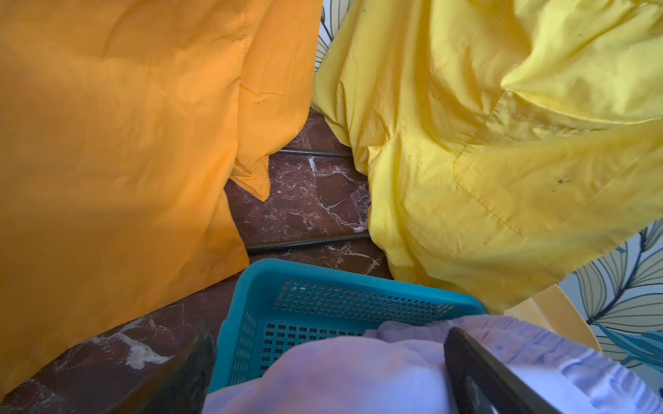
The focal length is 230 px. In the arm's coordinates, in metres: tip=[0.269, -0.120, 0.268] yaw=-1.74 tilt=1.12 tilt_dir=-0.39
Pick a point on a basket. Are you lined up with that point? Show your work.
Basket: pixel (295, 304)
Where the gripper would land if lowered straight down: (250, 363)
Offset right in the image ≈ 0.044 m
Offset up in the image ≈ 0.062 m
Image right, in the arm's axes = (cos(yaw), sin(yaw)) = (cos(-1.74), sin(-1.74)) = (-0.168, -0.986)
Image up, in the arm's axes = (-sin(yaw), cos(yaw)) = (0.986, -0.168)
Move = offset right · image right + offset up · image up = 0.044 · (-0.168, -0.986) + 0.062 · (0.986, -0.168) = (0.054, -0.054) m
New position = tip + move = (0.269, -0.120) + (0.054, -0.054) = (0.323, -0.174) m
Length of the move = √(0.054² + (-0.054)²) = 0.076 m
Lined up (within 0.02 m)? 0.076 ≥ 0.02, so no
